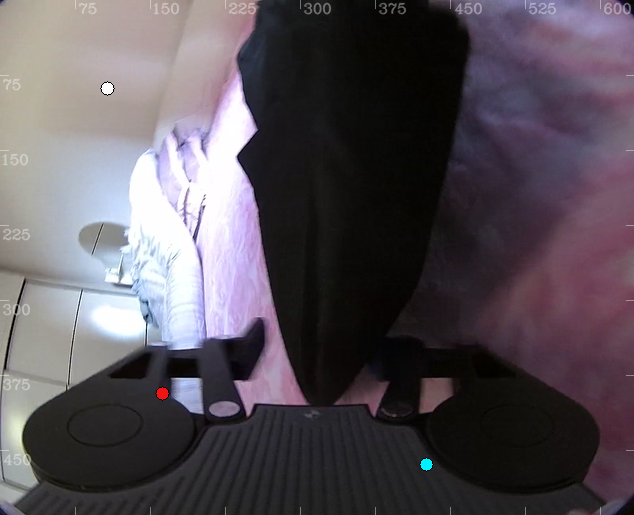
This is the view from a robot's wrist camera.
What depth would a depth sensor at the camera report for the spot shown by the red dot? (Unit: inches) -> 2.4 inches
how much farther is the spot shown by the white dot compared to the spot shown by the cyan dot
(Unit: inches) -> 37.3 inches
